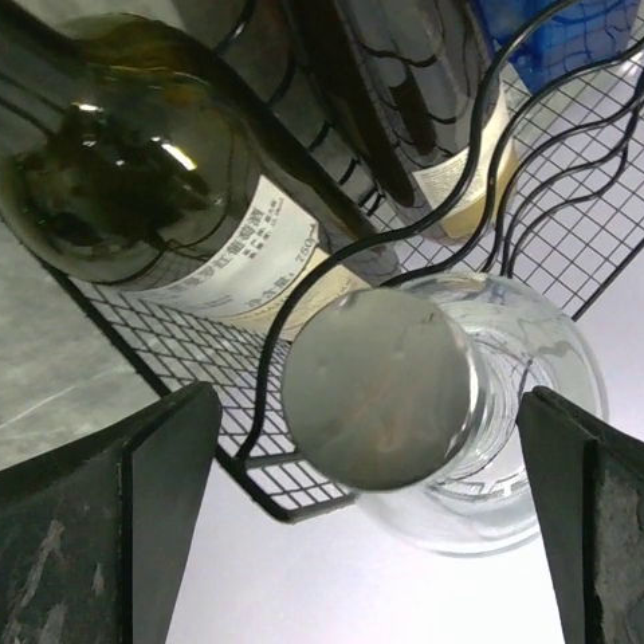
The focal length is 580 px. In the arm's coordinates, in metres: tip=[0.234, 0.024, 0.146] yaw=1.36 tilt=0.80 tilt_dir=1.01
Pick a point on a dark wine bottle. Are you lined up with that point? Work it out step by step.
Dark wine bottle: pixel (132, 173)
Spot straight below the gripper: (234, 258)
Gap right in the picture ≈ -0.010 m
Gap up in the picture ≈ 0.032 m
Picture right, in the arm's axes = (cos(yaw), sin(yaw)) = (cos(1.36), sin(1.36)) = (0.209, 0.978)
Picture up, in the arm's axes = (-sin(yaw), cos(yaw)) = (-0.978, 0.209)
Move = gap right × picture right + gap up × picture up = -0.010 × (0.209, 0.978) + 0.032 × (-0.978, 0.209) = (-0.033, -0.003) m
Target = tip + move = (0.234, 0.024) + (-0.033, -0.003) = (0.201, 0.021) m
Length of the move = √((-0.033)² + (-0.003)²) = 0.033 m
Lined up (within 0.02 m)? 0.033 ≥ 0.02, so no
